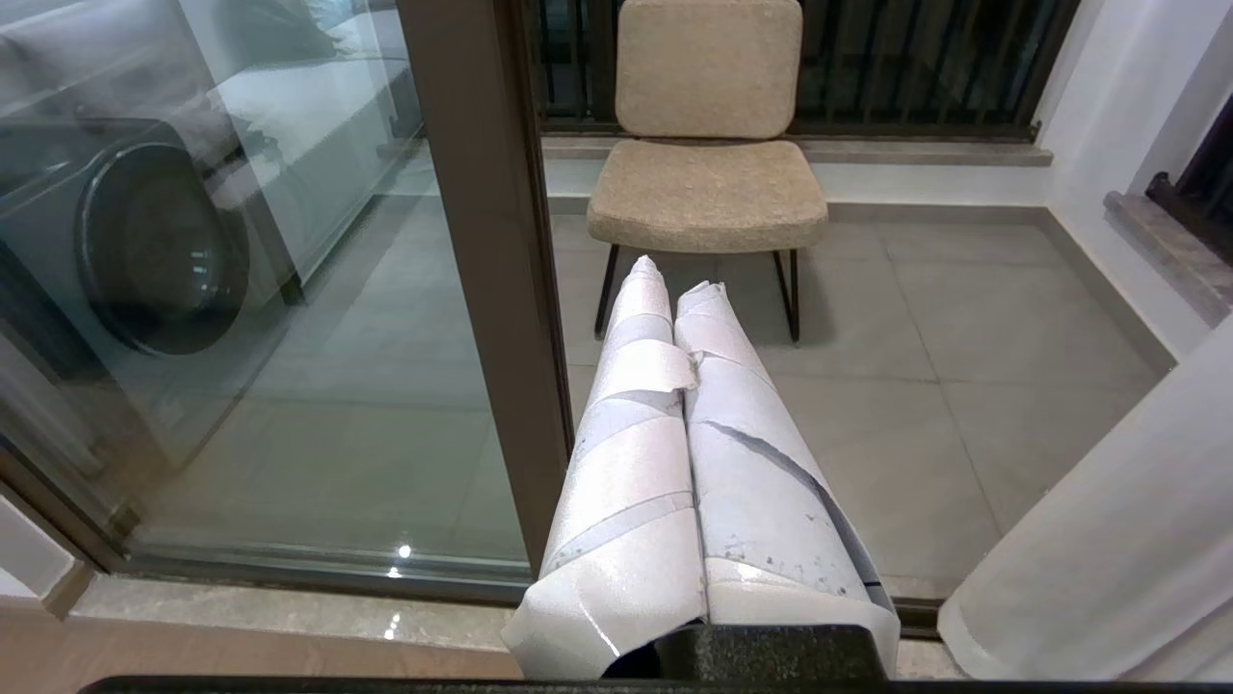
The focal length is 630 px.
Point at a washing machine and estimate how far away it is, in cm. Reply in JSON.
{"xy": [156, 276], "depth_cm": 78.8}
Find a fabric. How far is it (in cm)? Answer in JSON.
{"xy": [729, 199], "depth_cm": 174.7}
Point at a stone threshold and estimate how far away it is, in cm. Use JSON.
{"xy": [1196, 273], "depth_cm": 159.2}
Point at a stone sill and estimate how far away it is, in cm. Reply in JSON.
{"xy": [901, 152], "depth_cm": 220.2}
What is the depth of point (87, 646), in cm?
124.3
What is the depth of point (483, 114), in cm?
57.6
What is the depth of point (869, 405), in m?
1.70
